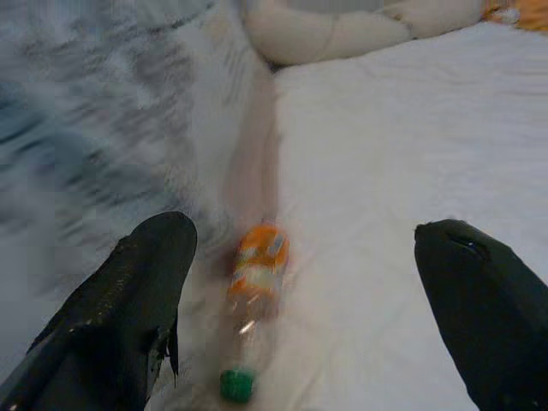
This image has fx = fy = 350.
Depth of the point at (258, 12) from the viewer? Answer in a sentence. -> The distance from the camera to the point at (258, 12) comes out to 98.0 centimetres.
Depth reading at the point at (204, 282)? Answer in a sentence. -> Along the camera's viewing axis, the point at (204, 282) is 30.1 centimetres out.
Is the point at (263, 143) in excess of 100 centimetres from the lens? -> No
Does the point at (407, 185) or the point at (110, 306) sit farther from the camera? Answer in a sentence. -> Depth comparison of the point at (407, 185) and the point at (110, 306): the farther is the point at (407, 185).
